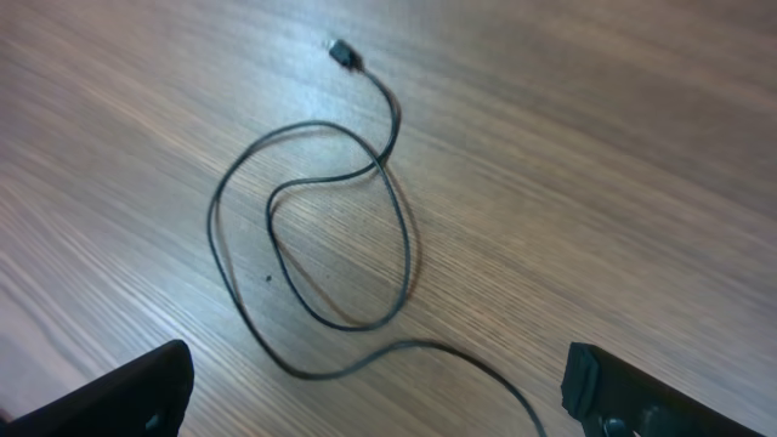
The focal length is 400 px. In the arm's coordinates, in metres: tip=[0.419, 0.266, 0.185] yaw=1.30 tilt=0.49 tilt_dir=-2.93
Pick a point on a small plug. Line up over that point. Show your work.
Small plug: at (344, 54)
Spot straight below the gripper: (451, 268)
Error right in the picture ≈ -0.080 m
Error up in the picture ≈ 0.160 m
Picture right, in the arm's axes = (cos(yaw), sin(yaw)) = (cos(1.30), sin(1.30)) = (0.267, 0.964)
Picture up, in the arm's axes = (-sin(yaw), cos(yaw)) = (-0.964, 0.267)
Move = error right × picture right + error up × picture up = -0.080 × (0.267, 0.964) + 0.160 × (-0.964, 0.267) = (-0.176, -0.034) m
New position = tip + move = (0.419, 0.266) + (-0.176, -0.034) = (0.243, 0.232) m
Distance to move = √((-0.176)² + (-0.034)²) = 0.179 m
Already lined up (within 0.02 m)? 0.179 ≥ 0.02, so no
